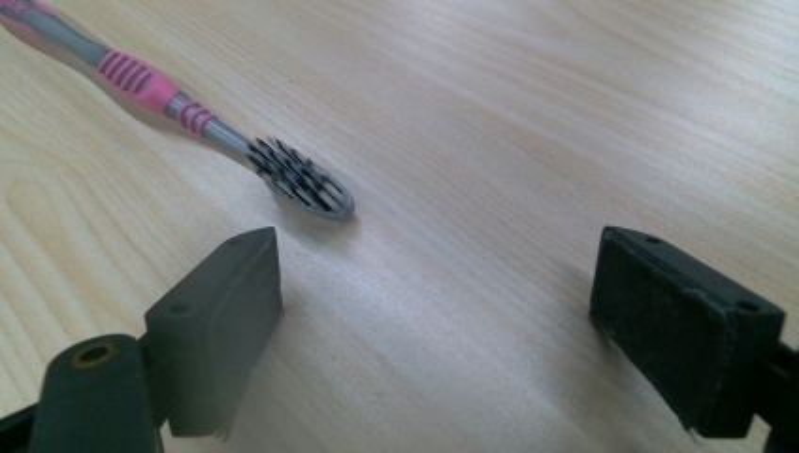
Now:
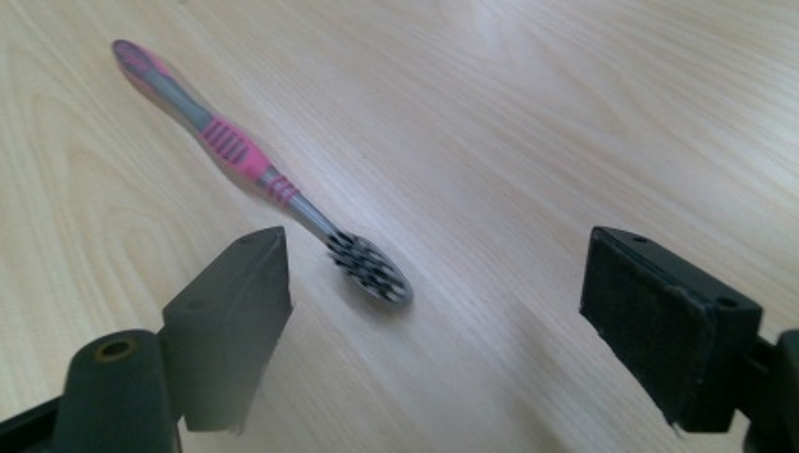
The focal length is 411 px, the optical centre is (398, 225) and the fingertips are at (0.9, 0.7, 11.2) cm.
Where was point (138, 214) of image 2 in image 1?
[24, 164]
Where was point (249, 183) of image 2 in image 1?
[155, 114]
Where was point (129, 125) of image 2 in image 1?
[9, 73]
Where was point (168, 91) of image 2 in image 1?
[54, 30]
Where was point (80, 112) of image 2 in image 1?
out of view
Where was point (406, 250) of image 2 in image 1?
[342, 164]
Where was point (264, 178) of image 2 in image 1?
[173, 104]
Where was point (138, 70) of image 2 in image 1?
[16, 12]
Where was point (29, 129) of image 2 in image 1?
out of view
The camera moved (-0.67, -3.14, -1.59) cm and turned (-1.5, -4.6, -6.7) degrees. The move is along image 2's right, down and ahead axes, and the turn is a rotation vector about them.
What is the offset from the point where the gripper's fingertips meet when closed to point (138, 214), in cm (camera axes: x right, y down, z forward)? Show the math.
Match in image 1: (24, 164)
Lens distortion: small
Corrected for the turn = (24, 164) rotated by (1.5, 4.6, 6.7) degrees = (88, 118)
Shift in y = 118 − 214 = -96 px
Pixels from centre = 118 − 225 = -107 px
Depth = (focal length × move down − pixels from centre × move ahead) ÷ shift = (411 × (-3.14) − (-107) × (-1.59)) ÷ (-96) = (-1290.54 − 170.13) ÷ (-96) = -1460.67 ÷ (-96) = 15.2 cm
Right of the camera = (x − centre x) × depth ÷ focal length = (138 − 398) × 15.2 ÷ 411 = -9.6 cm
Down from the camera = (y − centre y) × depth ÷ focal length = (214 − 225) × 15.2 ÷ 411 = -0.4 cm
Offset = (right, down, depth) − fingertips = (-9.6, -0.4, 15.2) − (0.9, 0.7, 11.2) = (-10.5, -1.1, 4.0) cm
Is that point where the fingertips would close? no
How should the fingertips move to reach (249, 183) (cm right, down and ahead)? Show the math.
Match in image 1: (155, 114)
Lens distortion: small
Corrected for the turn = (155, 114) rotated by (1.5, 4.6, 6.7) degrees = (210, 82)
Shift in y = 82 − 183 = -101 px
Pixels from centre = 82 − 225 = -143 px
Depth = (focal length × move down − pixels from centre × move ahead) ÷ shift = (411 × (-3.14) − (-143) × (-1.59)) ÷ (-101) = (-1290.54 − 227.37) ÷ (-101) = -1517.91 ÷ (-101) = 15.0 cm
Right of the camera = (x − centre x) × depth ÷ focal length = (249 − 398) × 15.0 ÷ 411 = -5.4 cm
Down from the camera = (y − centre y) × depth ÷ focal length = (183 − 225) × 15.0 ÷ 411 = -1.5 cm
Offset = (right, down, depth) − fingertips = (-5.4, -1.5, 15.0) − (0.9, 0.7, 11.2) = (-6.3, -2.2, 3.8) cm
Is that point where the fingertips would close? no
